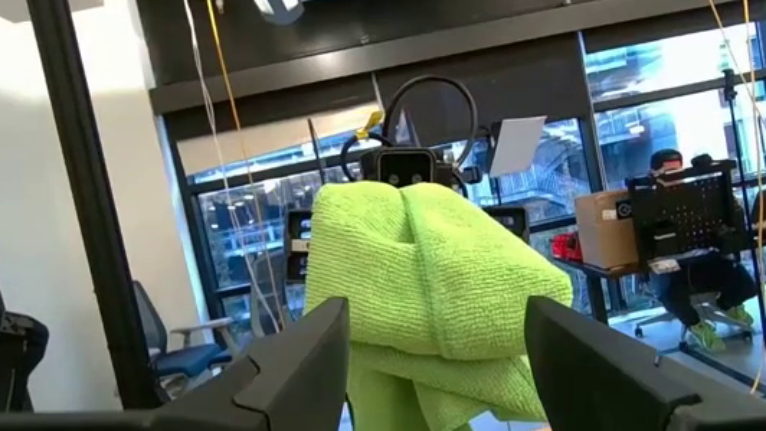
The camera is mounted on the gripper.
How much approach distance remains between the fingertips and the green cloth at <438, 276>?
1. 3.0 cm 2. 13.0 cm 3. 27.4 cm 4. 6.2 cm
4

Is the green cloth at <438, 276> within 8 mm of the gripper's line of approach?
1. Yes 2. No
2

